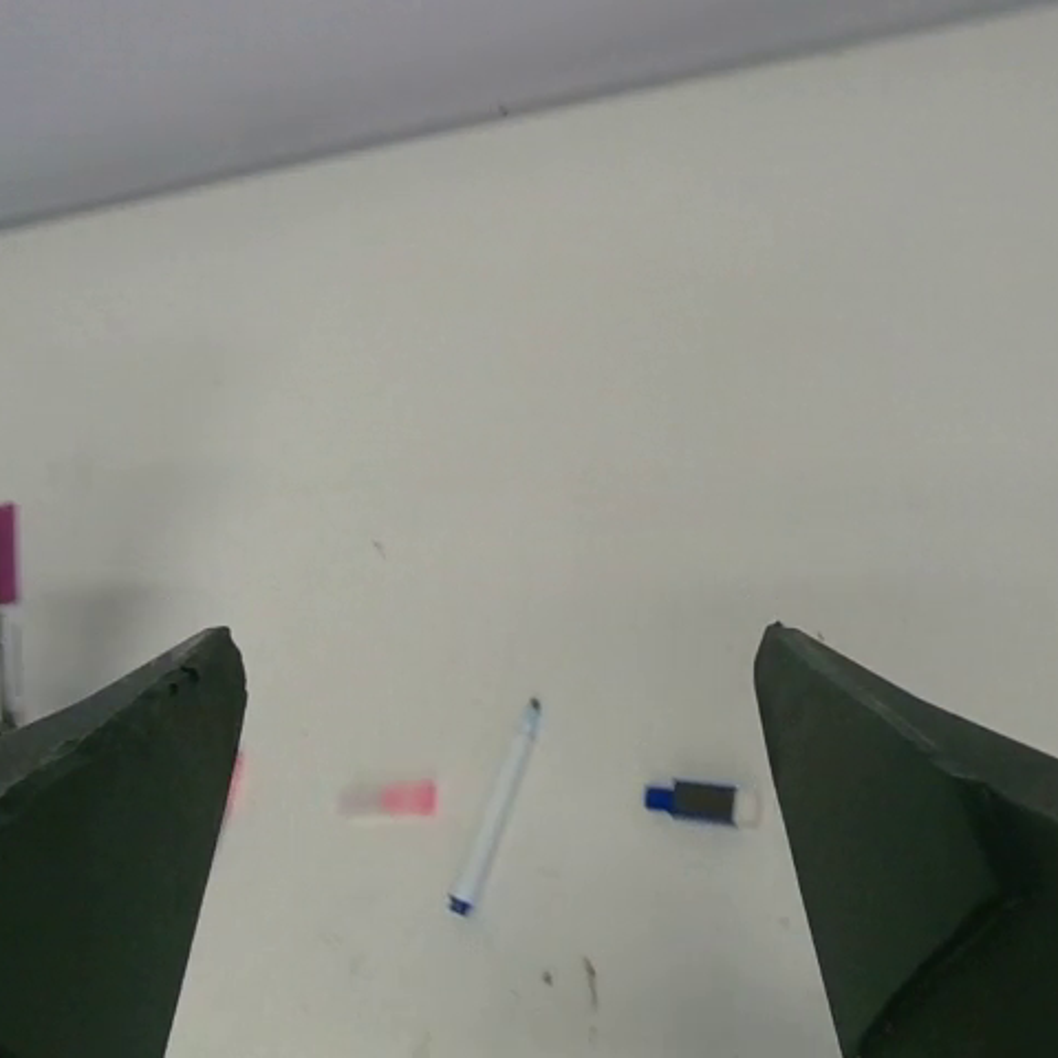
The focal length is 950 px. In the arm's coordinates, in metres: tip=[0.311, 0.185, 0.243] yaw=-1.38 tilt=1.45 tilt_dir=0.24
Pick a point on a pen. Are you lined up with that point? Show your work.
Pen: pixel (466, 887)
Spot straight below the gripper: (746, 910)
Gap right in the picture ≈ -0.102 m
Gap up in the picture ≈ 0.015 m
Picture right, in the arm's axes = (cos(yaw), sin(yaw)) = (cos(-1.38), sin(-1.38)) = (0.190, -0.982)
Picture up, in the arm's axes = (-sin(yaw), cos(yaw)) = (0.982, 0.190)
Move = gap right × picture right + gap up × picture up = -0.102 × (0.190, -0.982) + 0.015 × (0.982, 0.190) = (-0.005, 0.103) m
Goal = tip + move = (0.311, 0.185) + (-0.005, 0.103) = (0.306, 0.288) m
Distance to move = √((-0.005)² + 0.103²) = 0.103 m
Lined up (within 0.02 m)? 0.103 ≥ 0.02, so no
